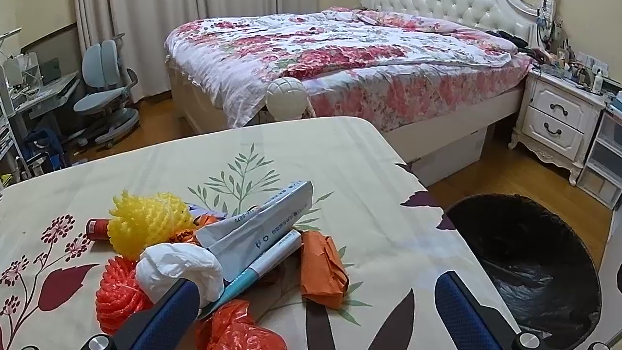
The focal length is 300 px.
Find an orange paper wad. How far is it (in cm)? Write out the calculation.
Location: (323, 268)
Edges: (323, 305), (324, 235)
Size in pixels = √((324 - 323)² + (305 - 235)²) = 70 px
Actual size ≈ 5.2 cm
Depth = focal length × actual size / size in pixels = 300 × 5.2 / 70 = 22.3 cm
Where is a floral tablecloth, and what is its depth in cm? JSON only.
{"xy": [361, 161], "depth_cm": 36.3}
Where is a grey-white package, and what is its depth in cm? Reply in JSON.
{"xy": [258, 219], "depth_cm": 20.8}
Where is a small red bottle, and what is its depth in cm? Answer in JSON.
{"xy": [96, 229], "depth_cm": 24.2}
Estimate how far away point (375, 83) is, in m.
0.78
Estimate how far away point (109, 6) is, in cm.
176.1
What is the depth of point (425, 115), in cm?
98.5
